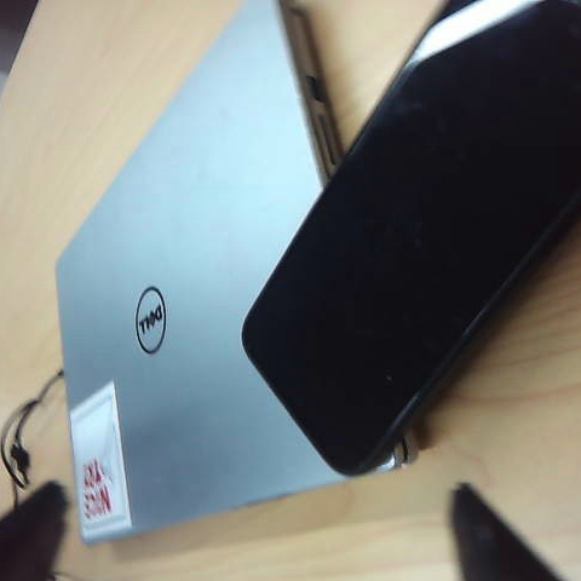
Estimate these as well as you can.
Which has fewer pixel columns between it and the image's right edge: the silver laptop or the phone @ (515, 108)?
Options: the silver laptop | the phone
the phone
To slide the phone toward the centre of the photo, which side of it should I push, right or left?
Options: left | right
right
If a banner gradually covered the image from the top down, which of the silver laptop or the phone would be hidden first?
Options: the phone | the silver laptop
the phone
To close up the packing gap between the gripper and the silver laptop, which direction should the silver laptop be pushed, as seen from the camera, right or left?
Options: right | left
right
